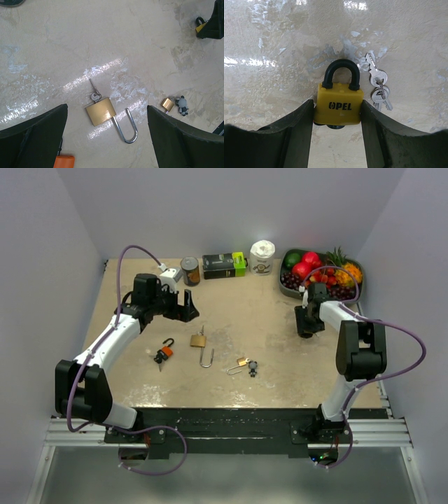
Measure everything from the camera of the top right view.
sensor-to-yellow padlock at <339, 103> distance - 13 centimeters
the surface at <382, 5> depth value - 12 centimeters
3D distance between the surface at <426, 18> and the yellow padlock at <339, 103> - 11 centimeters
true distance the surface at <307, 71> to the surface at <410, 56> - 11 centimeters
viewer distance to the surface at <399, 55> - 14 centimeters
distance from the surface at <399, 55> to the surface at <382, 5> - 5 centimeters
